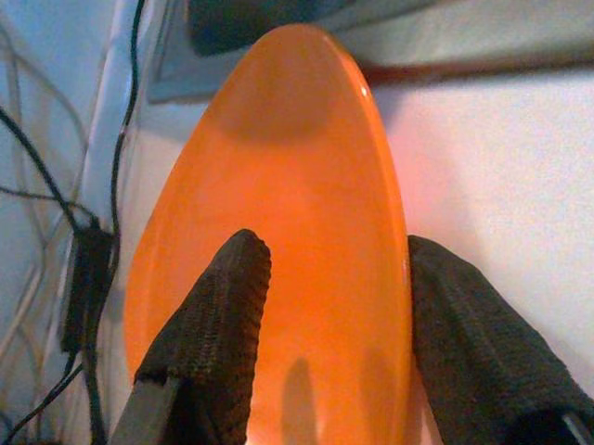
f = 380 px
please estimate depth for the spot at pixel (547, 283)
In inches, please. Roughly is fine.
3 in
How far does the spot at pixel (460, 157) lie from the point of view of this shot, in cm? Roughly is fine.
10 cm
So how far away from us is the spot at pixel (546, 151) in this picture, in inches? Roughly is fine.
3 in
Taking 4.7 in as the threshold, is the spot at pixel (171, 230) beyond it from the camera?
yep
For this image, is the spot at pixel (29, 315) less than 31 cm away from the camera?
nope
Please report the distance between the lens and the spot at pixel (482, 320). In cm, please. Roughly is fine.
7 cm
